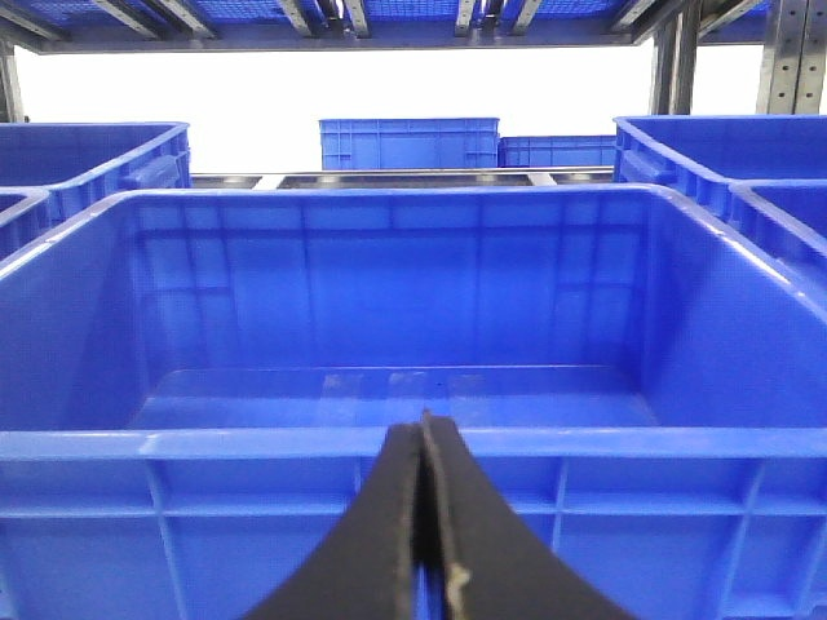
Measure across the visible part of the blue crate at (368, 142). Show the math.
Actual span ~ 40.0 cm
Opposite edges: (322, 144), (497, 143)
Apparent span = sqrt((497 - 322)**2 + (144 - 143)**2) = 175 px
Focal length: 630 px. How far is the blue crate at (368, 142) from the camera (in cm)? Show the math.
Distance from the camera = focal length * actual span / apparent span = 630 * 40.0 / 175 = 144.0 cm
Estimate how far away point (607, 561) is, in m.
0.228
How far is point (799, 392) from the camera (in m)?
0.301
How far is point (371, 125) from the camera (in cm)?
144.5
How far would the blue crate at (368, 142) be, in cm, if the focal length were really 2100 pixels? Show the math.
Distance from the camera = focal length * actual span / apparent span = 2100 * 40.0 / 175 = 480.0 cm
